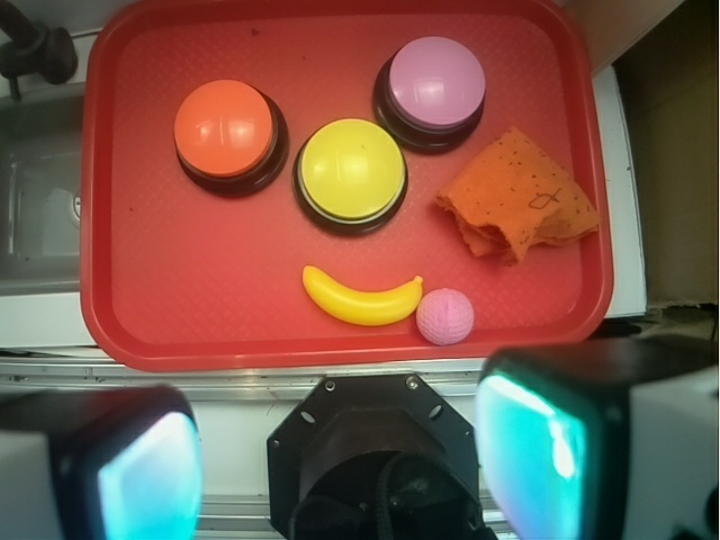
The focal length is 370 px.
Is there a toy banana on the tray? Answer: Yes, a toy banana is lying on the tray.
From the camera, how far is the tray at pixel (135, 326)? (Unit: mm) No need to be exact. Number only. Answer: 280
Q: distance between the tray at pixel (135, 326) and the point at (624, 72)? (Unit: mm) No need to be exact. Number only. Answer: 475
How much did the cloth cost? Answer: Can't tell from the photo.
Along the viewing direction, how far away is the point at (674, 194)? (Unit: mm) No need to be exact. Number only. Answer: 286
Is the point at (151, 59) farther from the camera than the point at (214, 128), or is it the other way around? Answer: point at (151, 59)
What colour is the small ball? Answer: Pink.
